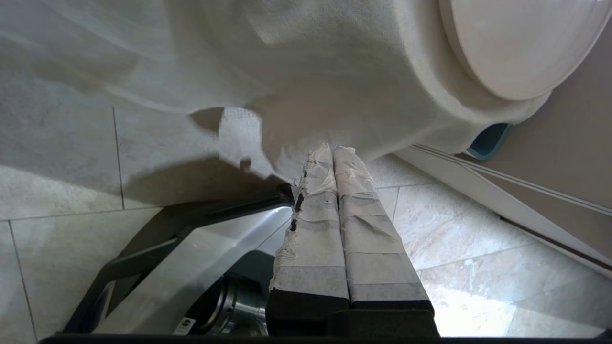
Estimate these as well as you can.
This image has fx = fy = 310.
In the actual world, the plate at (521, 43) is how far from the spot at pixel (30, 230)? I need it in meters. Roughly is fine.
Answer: 0.81 meters
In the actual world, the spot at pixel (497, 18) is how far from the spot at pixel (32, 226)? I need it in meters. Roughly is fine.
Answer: 0.79 meters
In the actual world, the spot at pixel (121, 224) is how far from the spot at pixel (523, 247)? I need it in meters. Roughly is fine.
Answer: 1.55 meters
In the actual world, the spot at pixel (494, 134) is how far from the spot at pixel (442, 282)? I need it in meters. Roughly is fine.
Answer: 1.03 meters
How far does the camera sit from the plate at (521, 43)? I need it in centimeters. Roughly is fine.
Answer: The depth is 25 centimeters.
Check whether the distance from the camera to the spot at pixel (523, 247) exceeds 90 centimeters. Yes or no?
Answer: yes
